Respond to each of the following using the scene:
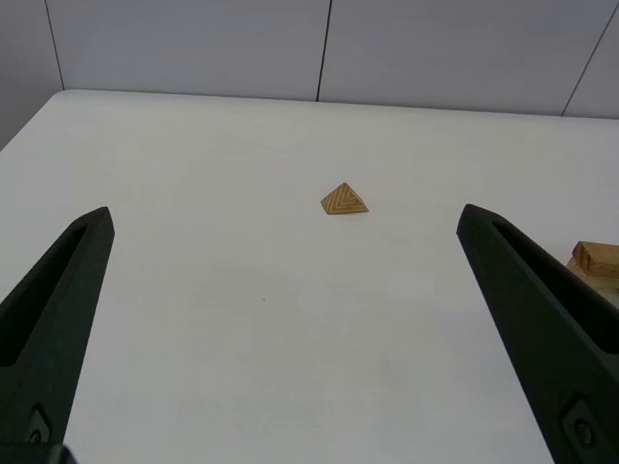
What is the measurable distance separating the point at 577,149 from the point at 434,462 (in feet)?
1.847

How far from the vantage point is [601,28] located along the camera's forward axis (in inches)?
27.83

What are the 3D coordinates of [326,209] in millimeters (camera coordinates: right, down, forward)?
(16, -24, 500)

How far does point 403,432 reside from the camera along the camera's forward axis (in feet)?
1.020

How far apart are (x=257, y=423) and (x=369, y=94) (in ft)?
1.864

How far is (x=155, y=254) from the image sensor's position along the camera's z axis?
0.411 metres

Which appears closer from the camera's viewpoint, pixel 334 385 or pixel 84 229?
pixel 84 229

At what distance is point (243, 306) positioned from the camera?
0.376 m

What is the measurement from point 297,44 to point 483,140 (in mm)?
298

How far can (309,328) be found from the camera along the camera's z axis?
0.370 metres

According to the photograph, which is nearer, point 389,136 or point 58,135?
point 58,135

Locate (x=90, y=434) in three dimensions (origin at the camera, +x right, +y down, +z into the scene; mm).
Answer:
(-139, 128, 274)

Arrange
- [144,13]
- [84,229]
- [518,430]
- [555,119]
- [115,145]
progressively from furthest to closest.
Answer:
[555,119]
[144,13]
[115,145]
[518,430]
[84,229]

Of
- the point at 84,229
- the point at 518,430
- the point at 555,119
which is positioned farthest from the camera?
the point at 555,119

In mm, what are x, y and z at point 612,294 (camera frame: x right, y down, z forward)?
(270, 56, 442)

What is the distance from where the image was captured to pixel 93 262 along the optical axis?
0.100 m

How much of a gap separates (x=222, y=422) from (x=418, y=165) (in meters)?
0.417

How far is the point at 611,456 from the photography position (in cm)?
7.4

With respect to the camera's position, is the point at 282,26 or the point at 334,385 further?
the point at 282,26

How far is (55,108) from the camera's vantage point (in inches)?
24.25

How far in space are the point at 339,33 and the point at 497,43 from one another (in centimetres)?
23.3

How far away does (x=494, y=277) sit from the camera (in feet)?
0.360

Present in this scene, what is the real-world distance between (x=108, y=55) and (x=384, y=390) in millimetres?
608
